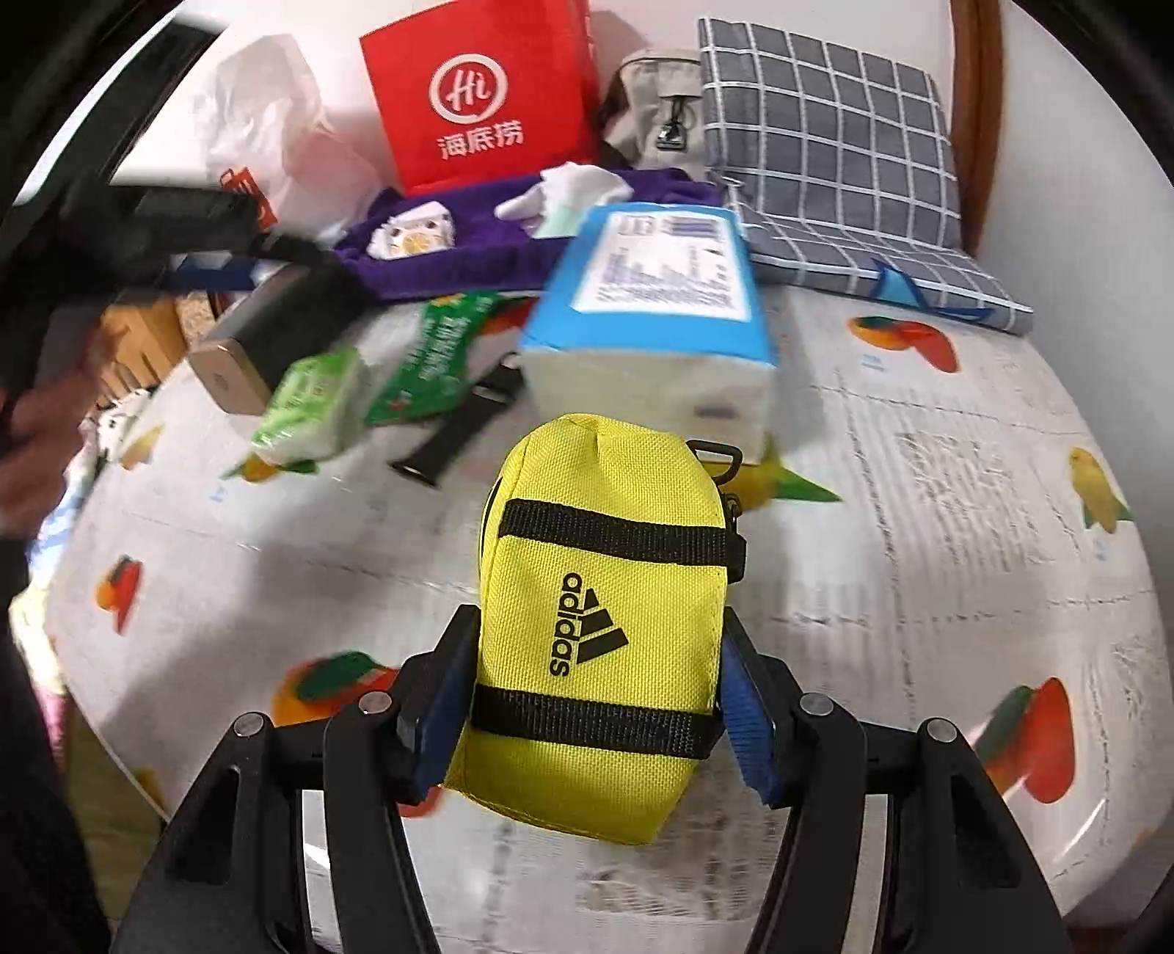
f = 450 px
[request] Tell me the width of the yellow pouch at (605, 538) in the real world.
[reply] about 5.4 centimeters
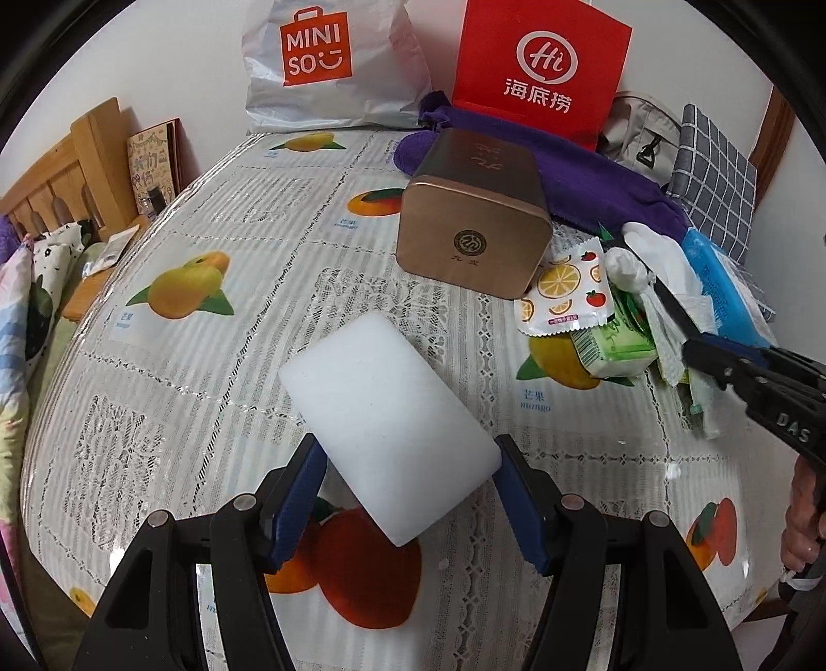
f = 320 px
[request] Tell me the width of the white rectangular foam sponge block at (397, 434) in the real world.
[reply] about 4.7 centimeters
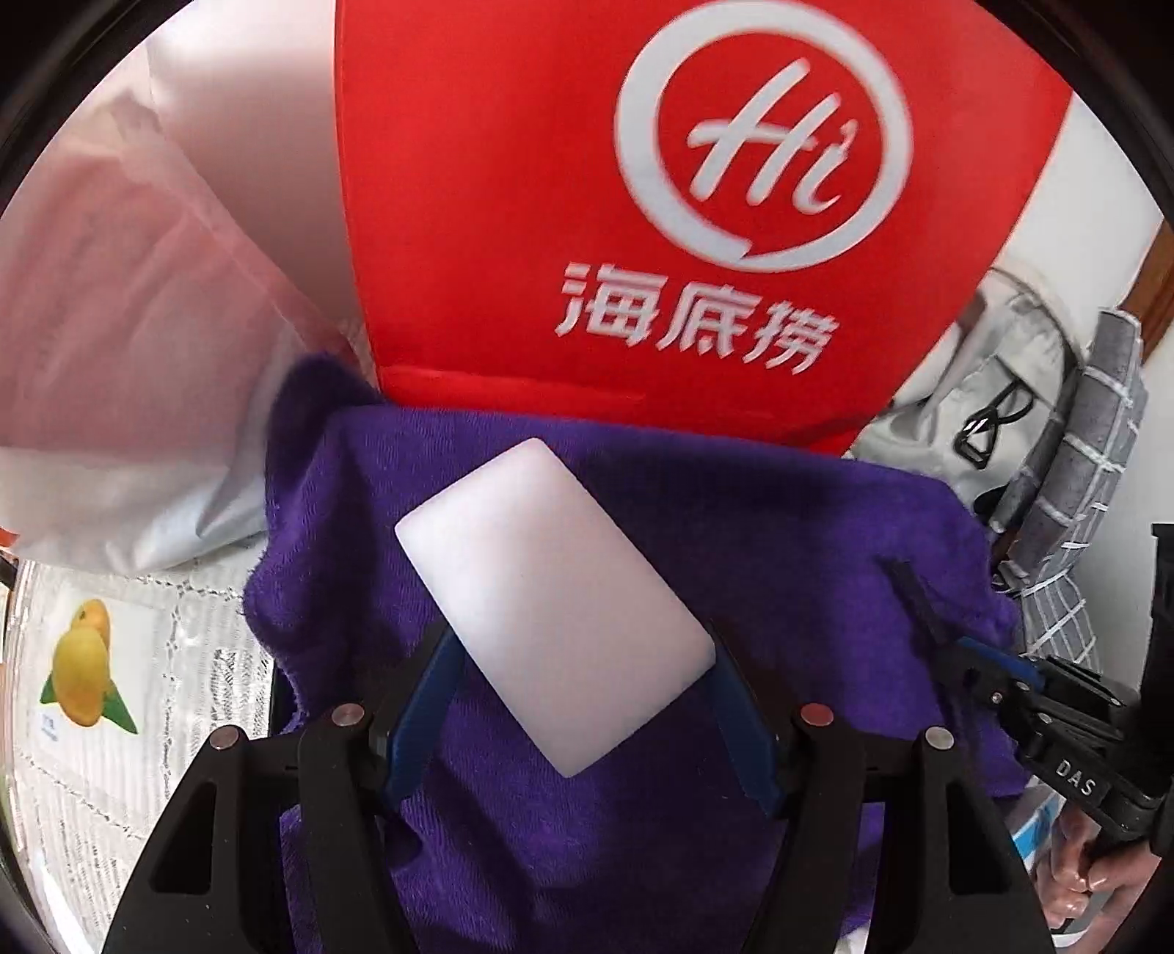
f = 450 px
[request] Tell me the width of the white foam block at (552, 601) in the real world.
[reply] about 4.8 centimeters
